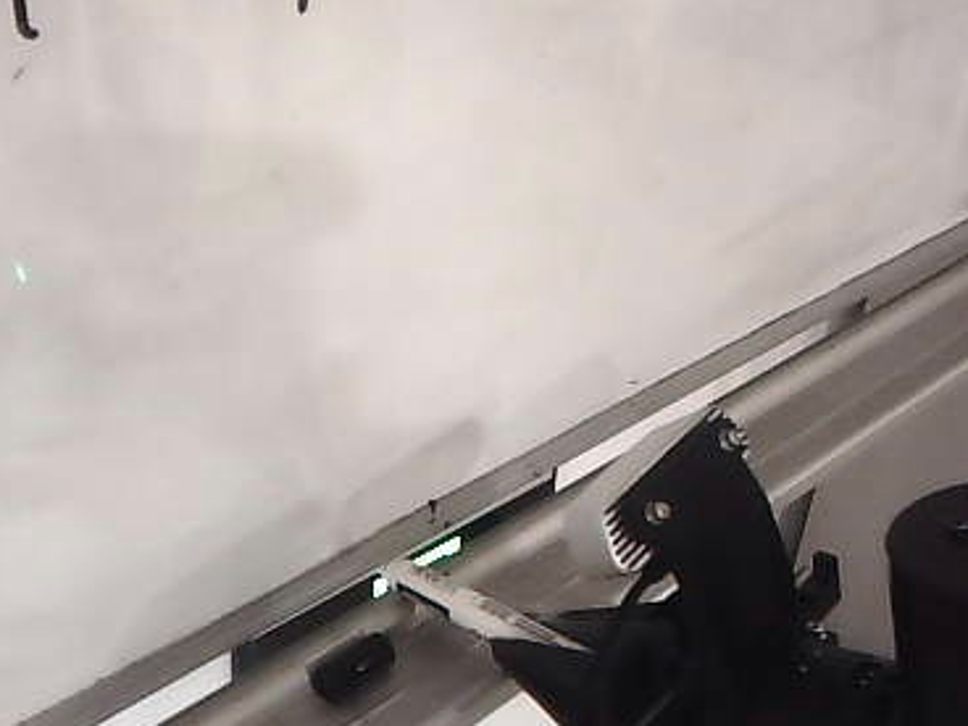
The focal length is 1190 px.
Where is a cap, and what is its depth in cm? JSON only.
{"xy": [351, 664], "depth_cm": 46.7}
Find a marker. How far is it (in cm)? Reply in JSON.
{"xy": [459, 603], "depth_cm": 47.4}
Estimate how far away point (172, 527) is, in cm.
40.3
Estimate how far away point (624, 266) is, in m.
0.517
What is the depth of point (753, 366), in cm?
64.5
